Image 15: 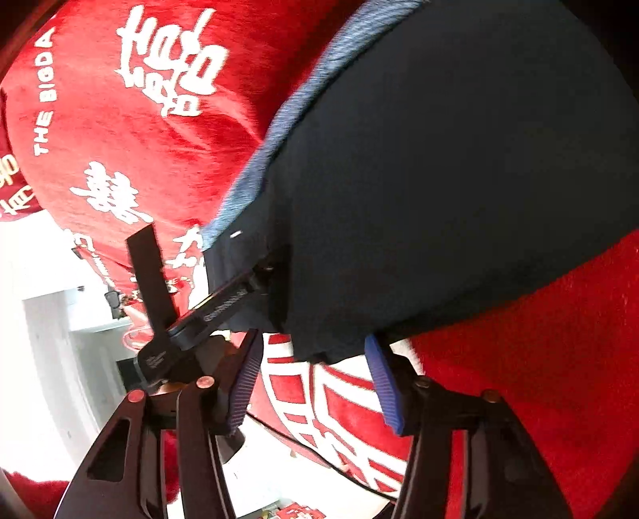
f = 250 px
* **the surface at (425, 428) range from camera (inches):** 2.2
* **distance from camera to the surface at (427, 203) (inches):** 3.8
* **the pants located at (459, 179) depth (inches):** 3.2
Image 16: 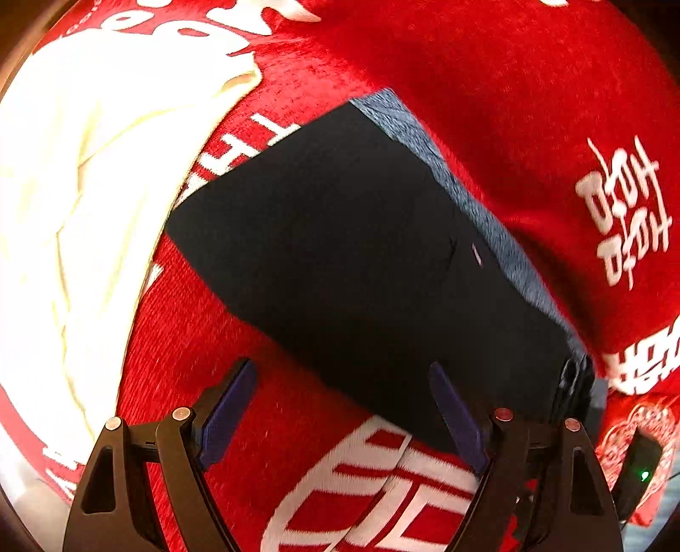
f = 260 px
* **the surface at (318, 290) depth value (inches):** 5.0
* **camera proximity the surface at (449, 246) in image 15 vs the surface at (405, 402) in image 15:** surface at (405, 402) in image 15
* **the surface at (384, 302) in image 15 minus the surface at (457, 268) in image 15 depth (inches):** 1.3
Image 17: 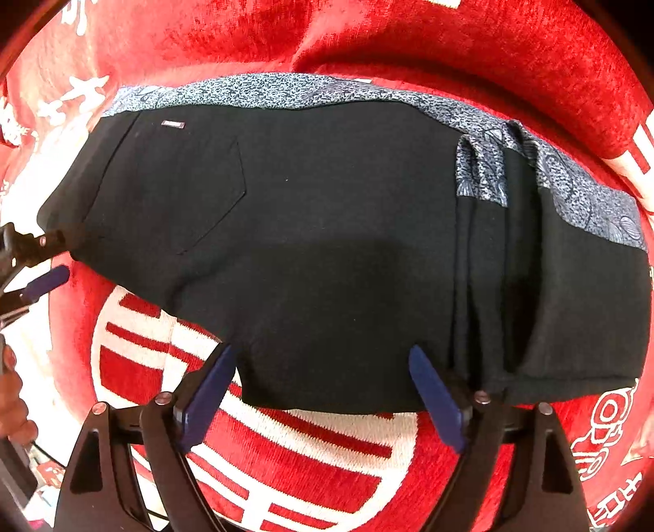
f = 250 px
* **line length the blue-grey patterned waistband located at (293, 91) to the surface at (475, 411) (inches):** 8.4
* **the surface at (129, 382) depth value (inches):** 5.8
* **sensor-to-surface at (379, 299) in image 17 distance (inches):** 4.7
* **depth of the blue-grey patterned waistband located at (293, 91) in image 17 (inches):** 5.8
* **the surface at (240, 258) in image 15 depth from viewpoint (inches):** 12.0
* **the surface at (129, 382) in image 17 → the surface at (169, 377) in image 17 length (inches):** 1.9
